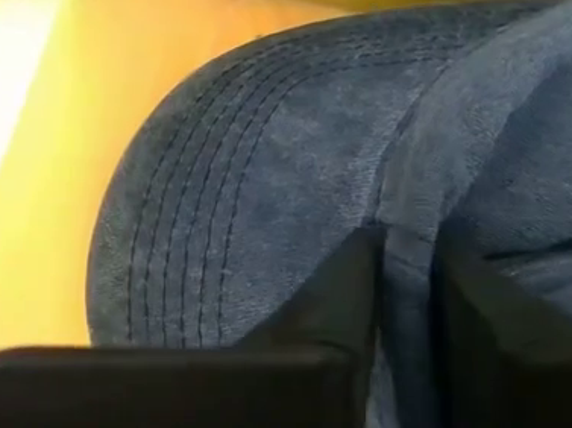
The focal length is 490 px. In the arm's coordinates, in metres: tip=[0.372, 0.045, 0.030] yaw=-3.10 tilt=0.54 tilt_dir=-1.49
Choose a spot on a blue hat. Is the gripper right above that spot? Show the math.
Blue hat: at (463, 146)
Where the gripper would land: (389, 248)
Gap right in the picture: about 0.014 m
Gap up in the picture: about 0.018 m
Picture right, in the arm's axes = (cos(yaw), sin(yaw)) = (cos(-3.10), sin(-3.10)) = (-0.999, -0.042)
Picture up, in the arm's axes = (-sin(yaw), cos(yaw)) = (0.042, -0.999)
Move = gap right * picture right + gap up * picture up = 0.014 * (-0.999, -0.042) + 0.018 * (0.042, -0.999) = (-0.013, -0.019) m
Target = tip + move = (0.372, 0.045) + (-0.013, -0.019) = (0.359, 0.026) m
Length of the move = sqrt((-0.013)^2 + (-0.019)^2) = 0.023 m
Lined up (within 0.02 m)? 0.023 >= 0.02, so no
